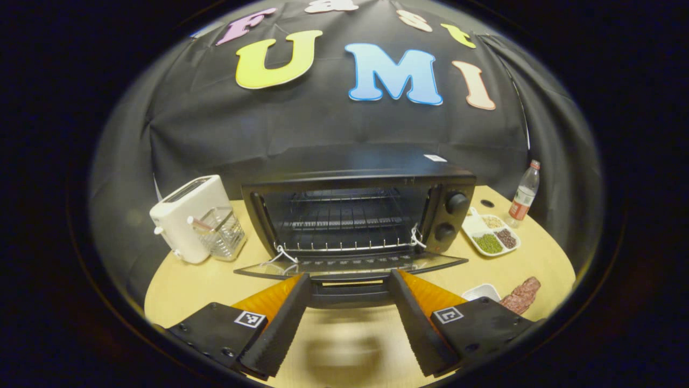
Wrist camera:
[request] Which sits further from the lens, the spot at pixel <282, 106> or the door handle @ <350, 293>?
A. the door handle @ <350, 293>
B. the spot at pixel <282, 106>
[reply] B
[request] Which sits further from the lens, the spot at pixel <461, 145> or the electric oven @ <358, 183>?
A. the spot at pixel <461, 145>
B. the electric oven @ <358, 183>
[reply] A
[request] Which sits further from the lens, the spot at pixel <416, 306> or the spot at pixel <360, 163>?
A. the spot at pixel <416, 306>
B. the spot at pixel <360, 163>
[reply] B
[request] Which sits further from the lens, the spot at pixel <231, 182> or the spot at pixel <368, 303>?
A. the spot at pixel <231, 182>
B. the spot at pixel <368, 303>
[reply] A
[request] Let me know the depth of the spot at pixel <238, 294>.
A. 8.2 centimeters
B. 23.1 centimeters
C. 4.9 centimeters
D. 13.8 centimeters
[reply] B
